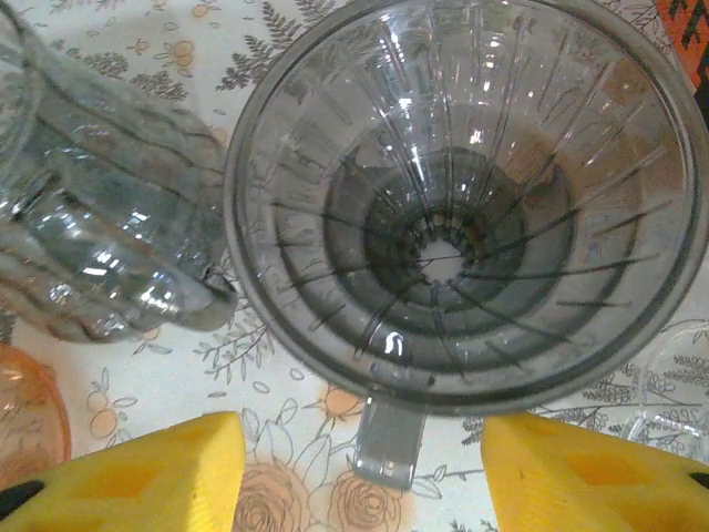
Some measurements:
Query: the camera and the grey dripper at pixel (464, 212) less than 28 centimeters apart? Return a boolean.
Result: True
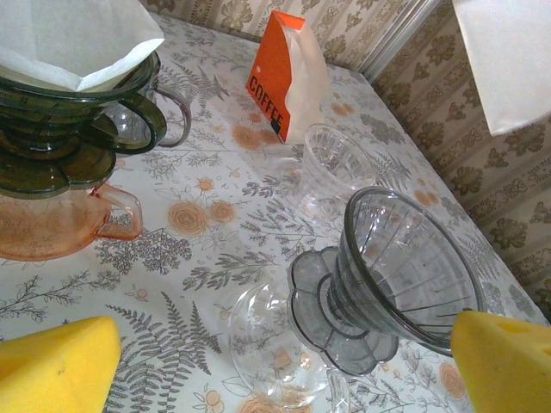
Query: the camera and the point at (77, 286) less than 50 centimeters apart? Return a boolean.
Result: True
